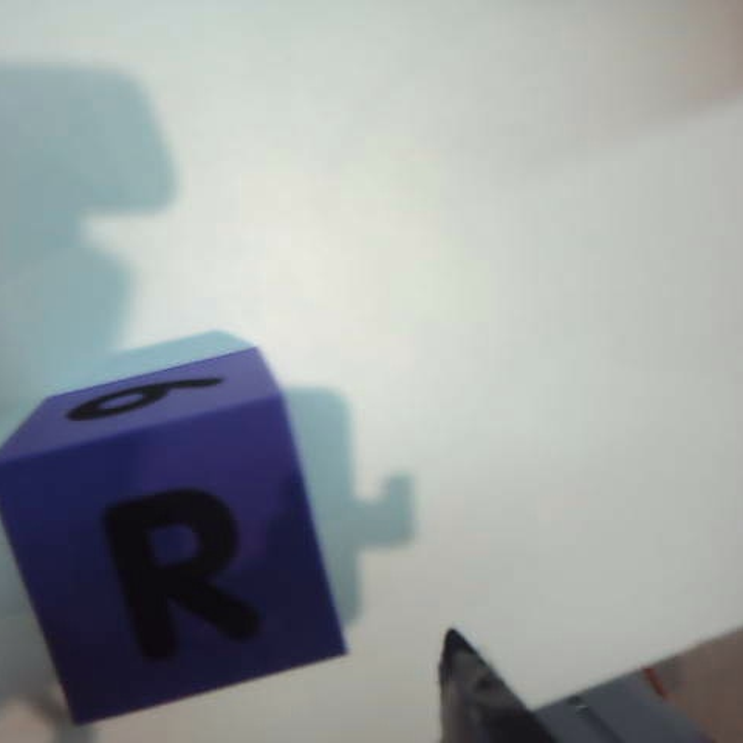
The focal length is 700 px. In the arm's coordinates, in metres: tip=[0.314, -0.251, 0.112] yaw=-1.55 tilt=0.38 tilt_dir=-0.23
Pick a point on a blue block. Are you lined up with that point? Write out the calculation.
Blue block: pixel (154, 510)
Spot straight below the gripper: (210, 572)
Offset right in the image ≈ -0.010 m
Offset up in the image ≈ 0.011 m
Image right, in the arm's axes = (cos(yaw), sin(yaw)) = (cos(-1.55), sin(-1.55)) = (0.021, -1.000)
Image up, in the arm's axes = (-sin(yaw), cos(yaw)) = (1.000, 0.021)
Move = offset right · image right + offset up · image up = -0.010 · (0.021, -1.000) + 0.011 · (1.000, 0.021) = (0.011, 0.010) m
Goal = tip + move = (0.314, -0.251) + (0.011, 0.010) = (0.325, -0.241) m
Distance to move = √(0.011² + 0.010²) = 0.015 m
Lined up (within 0.02 m)? 0.015 < 0.02, so yes
